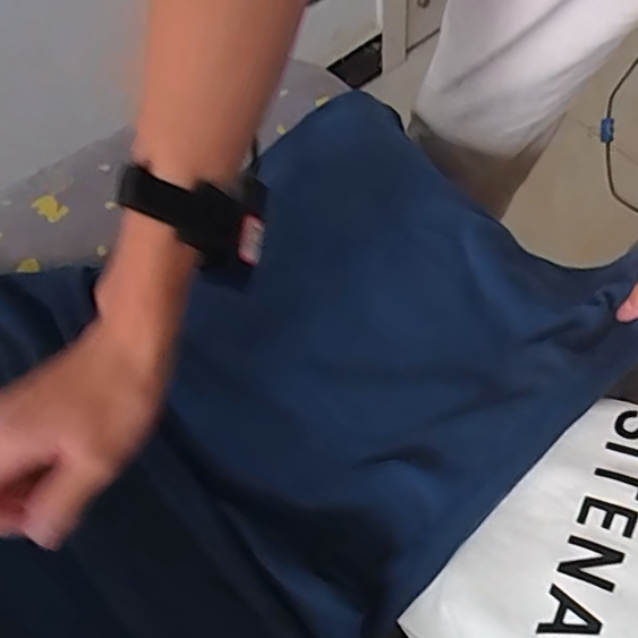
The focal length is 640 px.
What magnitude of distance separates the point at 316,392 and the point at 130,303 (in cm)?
20.2

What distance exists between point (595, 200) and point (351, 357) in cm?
103.5

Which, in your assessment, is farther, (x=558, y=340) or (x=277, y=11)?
(x=558, y=340)

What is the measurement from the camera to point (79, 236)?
66.6 cm

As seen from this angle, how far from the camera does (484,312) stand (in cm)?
55.8

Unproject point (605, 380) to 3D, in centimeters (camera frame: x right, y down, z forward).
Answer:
(21.3, 4.5, 45.3)

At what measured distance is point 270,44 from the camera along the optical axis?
0.379 m

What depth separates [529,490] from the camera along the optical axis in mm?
419

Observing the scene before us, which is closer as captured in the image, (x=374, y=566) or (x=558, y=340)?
(x=374, y=566)

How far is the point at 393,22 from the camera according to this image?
1.627 meters

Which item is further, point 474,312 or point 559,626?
point 474,312

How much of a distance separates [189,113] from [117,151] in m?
0.363

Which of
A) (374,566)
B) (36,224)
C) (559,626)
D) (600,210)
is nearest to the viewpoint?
(559,626)

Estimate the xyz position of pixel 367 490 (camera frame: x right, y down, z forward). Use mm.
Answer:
(38, 129, 466)

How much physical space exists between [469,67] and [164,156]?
373 millimetres

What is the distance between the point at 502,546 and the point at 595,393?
0.437 ft

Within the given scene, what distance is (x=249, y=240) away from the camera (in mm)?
437

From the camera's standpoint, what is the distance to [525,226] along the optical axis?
142.1 cm

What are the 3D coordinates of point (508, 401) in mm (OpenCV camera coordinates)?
(146, 63, 473)

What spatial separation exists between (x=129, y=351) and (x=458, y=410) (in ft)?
0.814

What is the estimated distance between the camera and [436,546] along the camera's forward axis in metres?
0.418

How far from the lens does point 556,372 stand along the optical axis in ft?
1.569

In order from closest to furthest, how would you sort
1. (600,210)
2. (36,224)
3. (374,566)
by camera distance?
(374,566)
(36,224)
(600,210)
